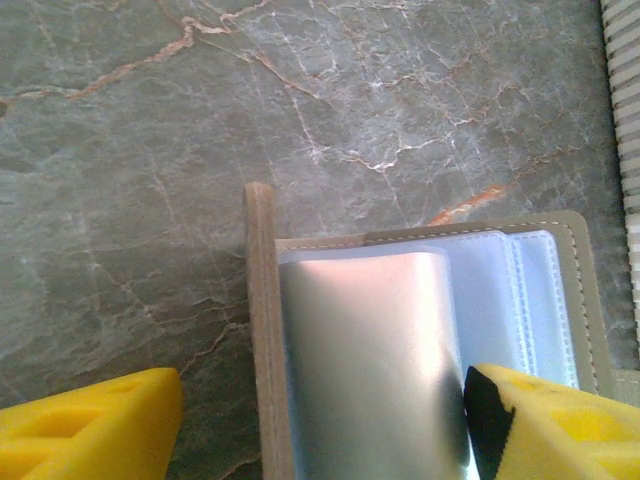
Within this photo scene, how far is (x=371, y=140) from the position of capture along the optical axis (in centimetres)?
14.2

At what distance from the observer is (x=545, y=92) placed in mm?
191

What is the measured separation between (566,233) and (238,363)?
96 mm

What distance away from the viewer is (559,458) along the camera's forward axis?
5.7 cm

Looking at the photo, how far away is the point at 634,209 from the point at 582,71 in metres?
0.078

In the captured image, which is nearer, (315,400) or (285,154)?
(315,400)

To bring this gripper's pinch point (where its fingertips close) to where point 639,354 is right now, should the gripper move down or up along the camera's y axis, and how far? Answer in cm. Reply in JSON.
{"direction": "down", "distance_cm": 2.3}

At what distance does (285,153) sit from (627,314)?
0.635 feet

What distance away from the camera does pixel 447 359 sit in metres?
0.093

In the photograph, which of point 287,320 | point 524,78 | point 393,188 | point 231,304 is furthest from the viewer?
point 524,78

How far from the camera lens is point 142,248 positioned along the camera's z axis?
4.10 inches

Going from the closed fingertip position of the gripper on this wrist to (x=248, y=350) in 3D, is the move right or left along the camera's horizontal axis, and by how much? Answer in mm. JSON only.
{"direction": "left", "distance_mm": 20}

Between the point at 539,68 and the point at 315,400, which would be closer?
the point at 315,400

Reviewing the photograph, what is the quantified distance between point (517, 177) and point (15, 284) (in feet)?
0.605

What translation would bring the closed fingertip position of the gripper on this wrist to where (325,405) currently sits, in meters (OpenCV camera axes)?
(0.001, 0.002, -0.007)

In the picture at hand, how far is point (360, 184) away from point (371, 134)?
0.020 meters

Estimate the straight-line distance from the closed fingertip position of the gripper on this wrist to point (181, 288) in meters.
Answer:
0.046

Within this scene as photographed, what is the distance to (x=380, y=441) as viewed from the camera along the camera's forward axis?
8.4 cm

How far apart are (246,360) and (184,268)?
0.104 ft

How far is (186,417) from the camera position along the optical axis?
104 millimetres

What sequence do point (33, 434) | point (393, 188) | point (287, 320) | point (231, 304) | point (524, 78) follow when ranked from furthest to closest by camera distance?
point (524, 78)
point (393, 188)
point (231, 304)
point (287, 320)
point (33, 434)

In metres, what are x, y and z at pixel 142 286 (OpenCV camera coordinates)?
(-0.045, 0.012, 0.103)

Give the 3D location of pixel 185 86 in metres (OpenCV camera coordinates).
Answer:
(-0.038, -0.045, 0.115)

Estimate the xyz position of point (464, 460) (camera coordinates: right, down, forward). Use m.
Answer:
(0.034, 0.050, 0.089)

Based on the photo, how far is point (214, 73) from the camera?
0.119 m

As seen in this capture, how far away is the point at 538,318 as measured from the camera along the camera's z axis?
0.101 m

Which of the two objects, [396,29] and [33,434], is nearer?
[33,434]
